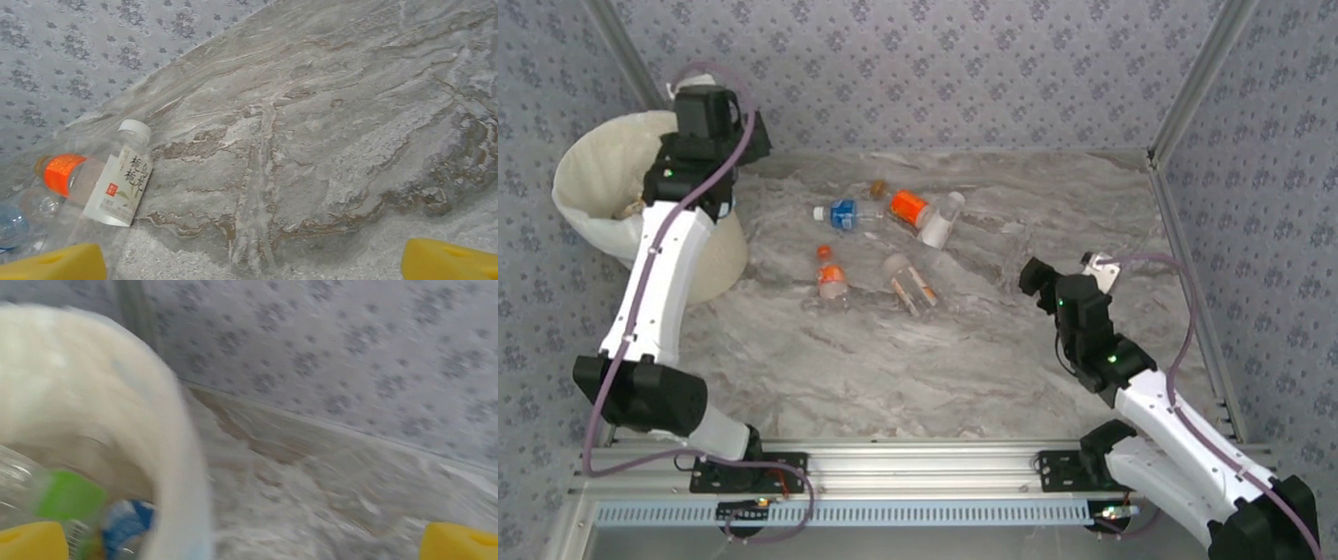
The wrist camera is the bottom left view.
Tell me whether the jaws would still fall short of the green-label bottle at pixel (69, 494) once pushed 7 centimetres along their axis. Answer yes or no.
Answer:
yes
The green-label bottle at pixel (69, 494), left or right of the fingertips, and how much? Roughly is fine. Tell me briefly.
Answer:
I'd say 14 centimetres left.
